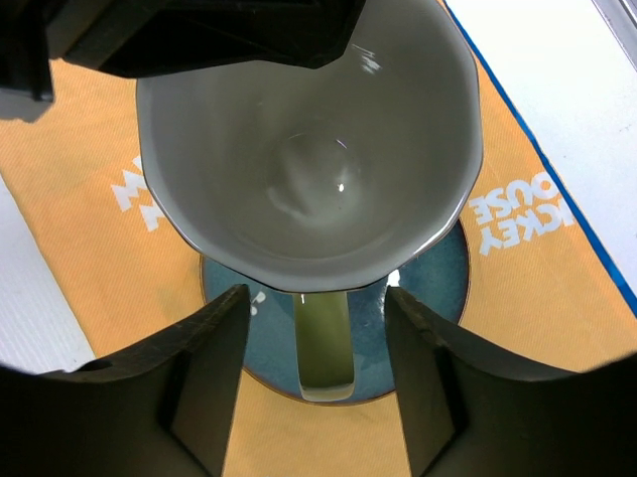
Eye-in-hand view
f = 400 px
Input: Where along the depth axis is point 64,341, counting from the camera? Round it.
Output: around 31 cm
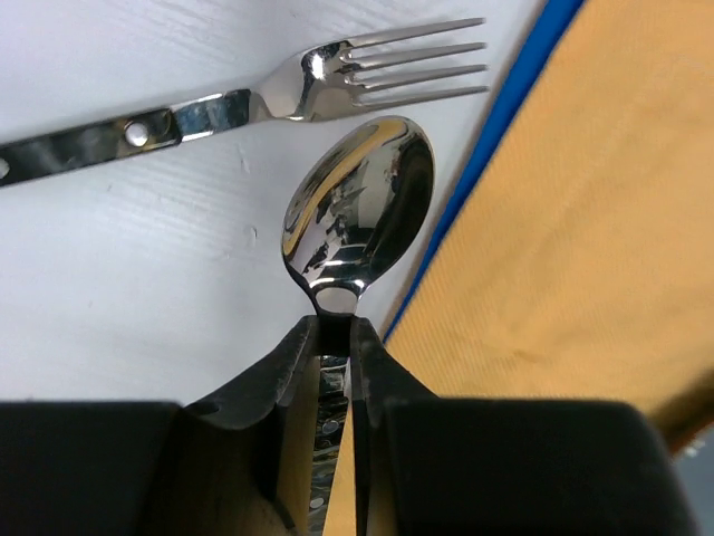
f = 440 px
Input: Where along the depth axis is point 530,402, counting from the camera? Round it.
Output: around 3 cm
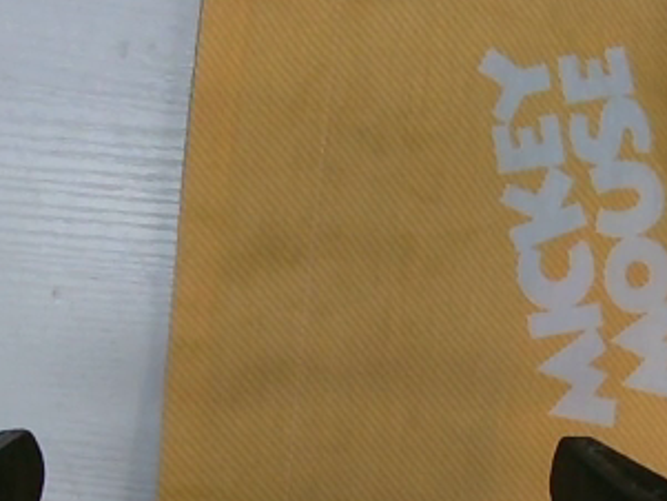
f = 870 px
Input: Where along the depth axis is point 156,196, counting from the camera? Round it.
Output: around 28 cm
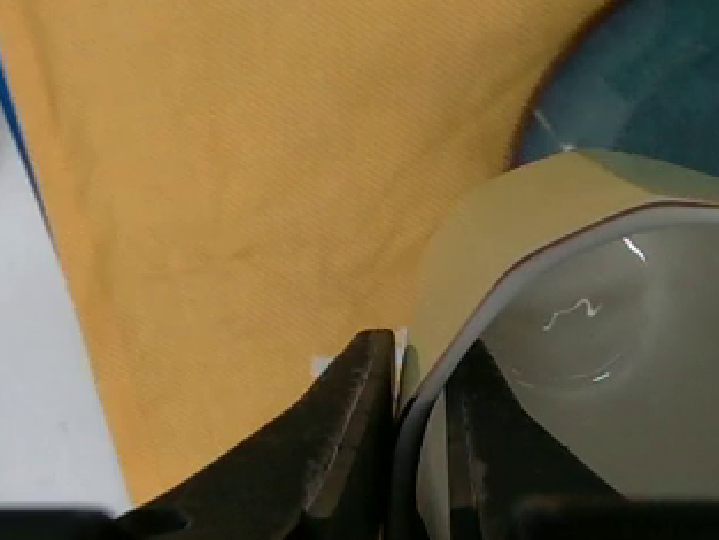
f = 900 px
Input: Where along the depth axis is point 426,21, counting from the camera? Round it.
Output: around 33 cm
